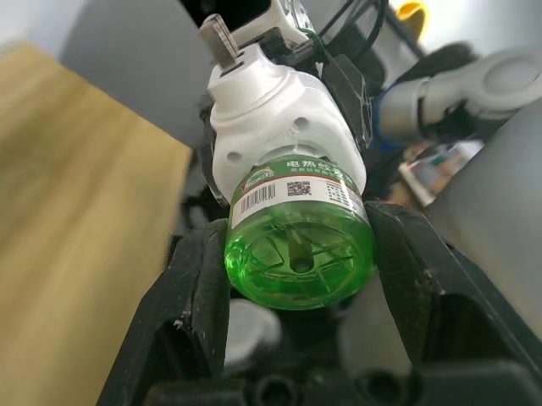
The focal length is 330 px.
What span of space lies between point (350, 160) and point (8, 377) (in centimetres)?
27.6

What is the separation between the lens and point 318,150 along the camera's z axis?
11.3 cm

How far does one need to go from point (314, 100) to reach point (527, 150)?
0.216 metres

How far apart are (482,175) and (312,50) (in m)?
0.191

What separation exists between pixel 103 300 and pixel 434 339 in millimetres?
314

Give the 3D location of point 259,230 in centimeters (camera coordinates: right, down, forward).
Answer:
(-0.3, 0.8, 8.4)

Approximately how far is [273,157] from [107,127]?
425 millimetres

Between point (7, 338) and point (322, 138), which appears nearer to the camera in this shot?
point (322, 138)

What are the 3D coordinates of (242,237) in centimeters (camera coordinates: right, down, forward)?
(-0.7, 0.9, 8.5)

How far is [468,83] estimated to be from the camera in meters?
0.274

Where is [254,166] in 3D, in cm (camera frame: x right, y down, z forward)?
(-0.6, -1.2, 11.5)

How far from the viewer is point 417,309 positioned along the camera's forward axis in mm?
67

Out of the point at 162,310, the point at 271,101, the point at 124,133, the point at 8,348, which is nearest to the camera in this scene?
the point at 162,310

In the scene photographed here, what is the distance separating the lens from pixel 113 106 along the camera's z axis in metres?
0.496

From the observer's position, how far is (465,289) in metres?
0.061

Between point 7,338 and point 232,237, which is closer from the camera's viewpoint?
point 232,237

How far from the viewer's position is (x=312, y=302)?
101 millimetres

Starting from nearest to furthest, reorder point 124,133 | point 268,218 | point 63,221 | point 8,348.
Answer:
point 268,218 < point 8,348 < point 63,221 < point 124,133

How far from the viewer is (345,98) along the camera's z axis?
0.462 ft

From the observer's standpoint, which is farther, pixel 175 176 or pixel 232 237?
pixel 175 176

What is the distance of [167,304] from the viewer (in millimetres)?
64

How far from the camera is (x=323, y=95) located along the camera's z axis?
0.371 ft

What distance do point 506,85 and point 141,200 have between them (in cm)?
39.3
